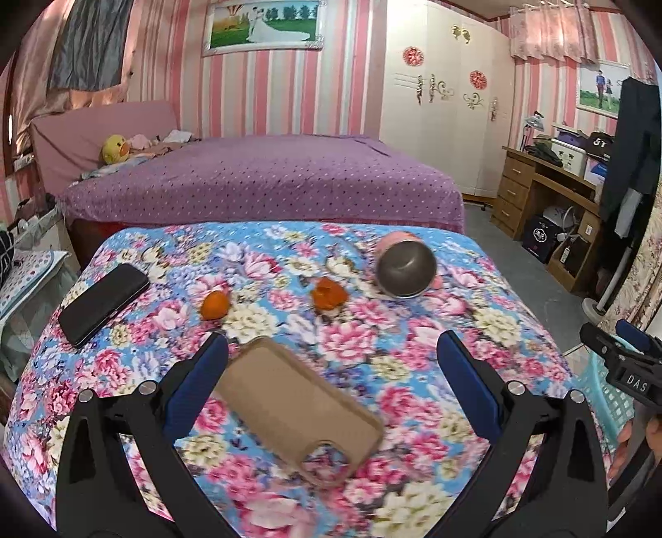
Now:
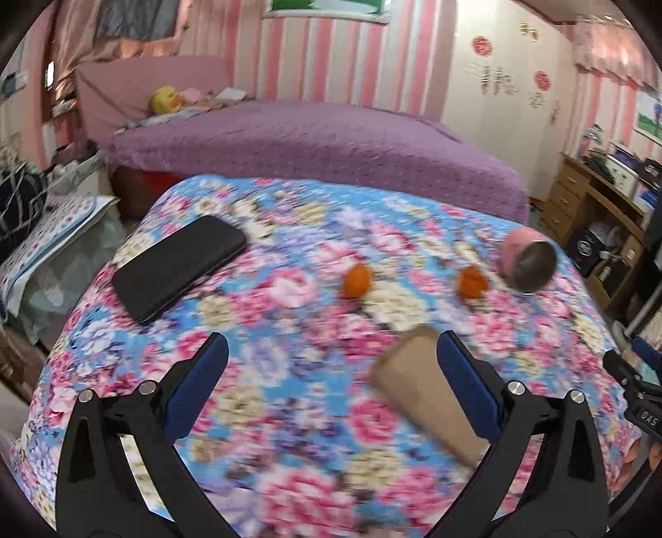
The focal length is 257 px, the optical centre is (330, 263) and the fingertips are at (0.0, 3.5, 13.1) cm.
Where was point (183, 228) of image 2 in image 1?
[106, 275]
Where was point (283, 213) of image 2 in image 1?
[179, 255]
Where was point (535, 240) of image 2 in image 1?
[395, 243]
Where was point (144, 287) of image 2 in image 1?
[78, 320]
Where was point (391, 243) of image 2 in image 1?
[260, 269]
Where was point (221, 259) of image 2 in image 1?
[127, 297]
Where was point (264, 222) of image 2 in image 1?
[163, 264]
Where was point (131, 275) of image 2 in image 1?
[70, 313]
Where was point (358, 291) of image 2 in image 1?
[213, 313]
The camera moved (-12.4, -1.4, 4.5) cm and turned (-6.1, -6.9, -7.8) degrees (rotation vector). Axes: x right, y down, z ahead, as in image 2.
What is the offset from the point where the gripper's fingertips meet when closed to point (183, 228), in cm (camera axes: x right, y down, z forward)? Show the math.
Match in image 1: (106, 275)
Lens distortion: too large to triangulate
Estimated depth ≈ 25.9 cm
Right of the camera ≈ -17.0 cm
Down from the camera ≈ -4.1 cm
From the fingertips = (right, down, depth) - fingertips = (-17.0, -4.1, 25.9) - (0.0, 3.5, 13.1) = (-17.0, -7.6, 12.8) cm
Would closing now pinch that exact spot? no
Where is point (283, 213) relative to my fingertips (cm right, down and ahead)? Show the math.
Match in image 1: (179, 255)
Lens distortion: too large to triangulate
Estimated depth ≈ 32.1 cm
Right of the camera ≈ -6.0 cm
Down from the camera ≈ -6.4 cm
From the fingertips = (right, down, depth) - fingertips = (-6.0, -6.4, 32.1) - (0.0, 3.5, 13.1) = (-6.0, -9.9, 19.0) cm
Would closing now pinch that exact spot? no
